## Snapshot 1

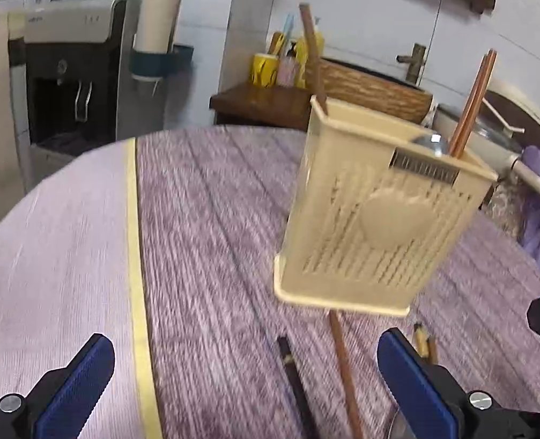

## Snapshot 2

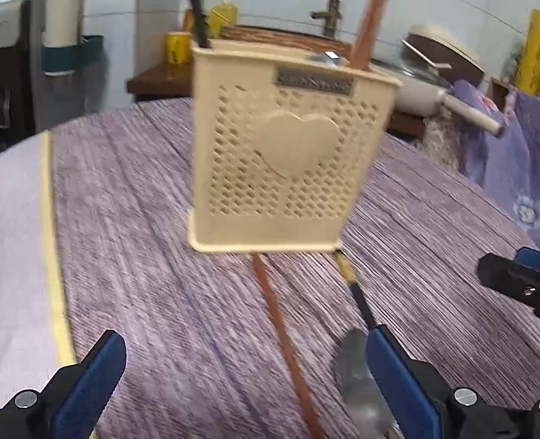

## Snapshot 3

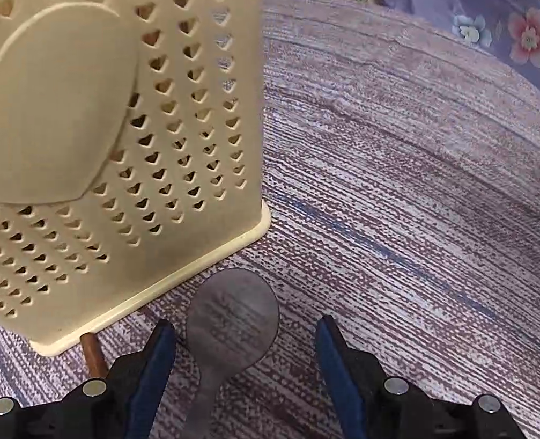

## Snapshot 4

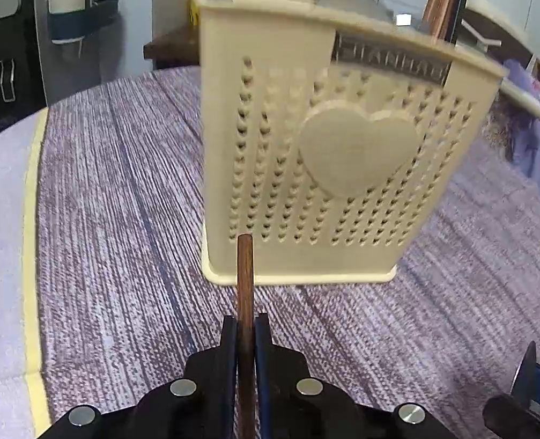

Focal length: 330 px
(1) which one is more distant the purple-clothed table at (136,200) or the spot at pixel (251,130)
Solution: the purple-clothed table at (136,200)
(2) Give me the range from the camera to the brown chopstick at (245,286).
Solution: roughly 5.0 in
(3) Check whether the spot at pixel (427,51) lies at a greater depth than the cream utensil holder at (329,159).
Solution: no
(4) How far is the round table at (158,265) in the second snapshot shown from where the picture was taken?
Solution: roughly 9.3 in
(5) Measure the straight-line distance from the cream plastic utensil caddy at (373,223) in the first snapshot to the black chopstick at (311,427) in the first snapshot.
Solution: roughly 5.6 in
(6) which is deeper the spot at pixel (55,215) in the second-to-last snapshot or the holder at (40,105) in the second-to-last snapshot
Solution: the spot at pixel (55,215) in the second-to-last snapshot
